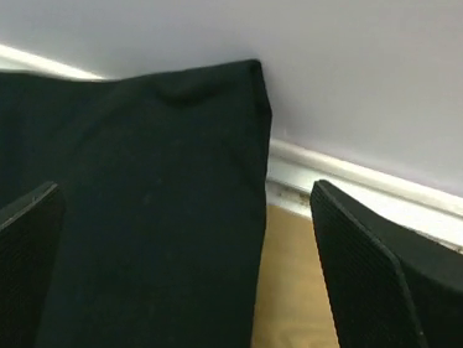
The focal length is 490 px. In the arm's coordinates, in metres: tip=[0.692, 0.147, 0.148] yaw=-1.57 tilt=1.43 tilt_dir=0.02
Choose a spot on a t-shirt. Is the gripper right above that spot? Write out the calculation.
T-shirt: pixel (139, 151)
Where the gripper would land: (223, 279)
Gap right in the image ≈ -0.046 m
Gap up in the image ≈ 0.074 m
Image right, in the arm's axes = (cos(yaw), sin(yaw)) = (cos(-1.57), sin(-1.57)) = (0.001, -1.000)
Image up, in the arm's axes = (-sin(yaw), cos(yaw)) = (1.000, 0.001)
Move = gap right × image right + gap up × image up = -0.046 × (0.001, -1.000) + 0.074 × (1.000, 0.001) = (0.074, 0.046) m
New position = tip + move = (0.692, 0.147) + (0.074, 0.046) = (0.766, 0.193) m
Length of the move = √(0.074² + 0.046²) = 0.087 m
Lined up (within 0.02 m)? 0.087 ≥ 0.02, so no
